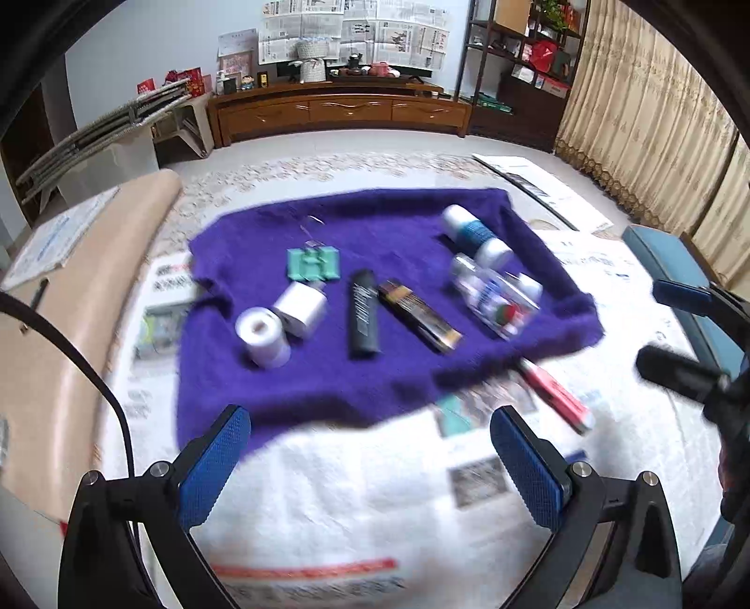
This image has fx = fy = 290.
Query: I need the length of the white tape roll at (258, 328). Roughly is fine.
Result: Probably 46 millimetres.
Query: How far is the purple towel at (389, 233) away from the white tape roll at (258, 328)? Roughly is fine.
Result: That's roughly 175 millimetres.
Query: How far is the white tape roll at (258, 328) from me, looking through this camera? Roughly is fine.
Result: Its depth is about 185 millimetres.
